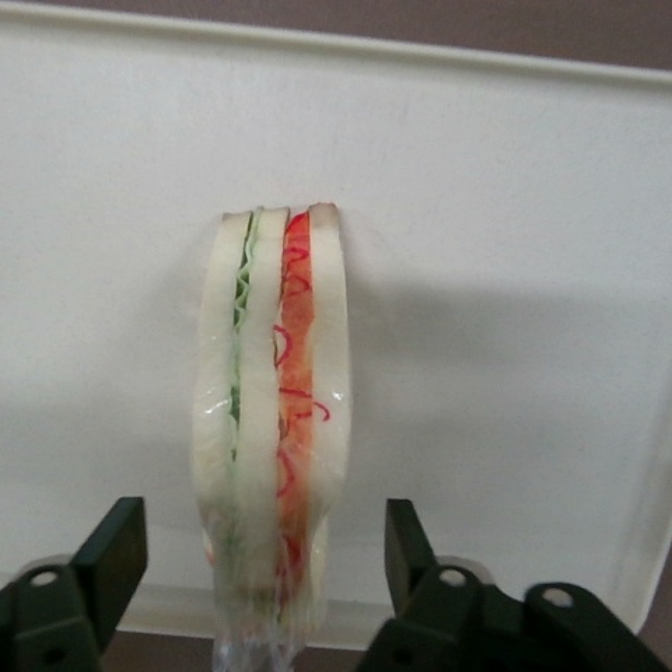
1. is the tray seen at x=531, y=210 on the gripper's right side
Yep
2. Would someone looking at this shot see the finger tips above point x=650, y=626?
Yep
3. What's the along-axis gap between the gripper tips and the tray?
Approximately 2.7 inches
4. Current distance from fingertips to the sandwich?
Approximately 1.2 inches
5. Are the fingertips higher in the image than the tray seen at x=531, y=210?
Nope
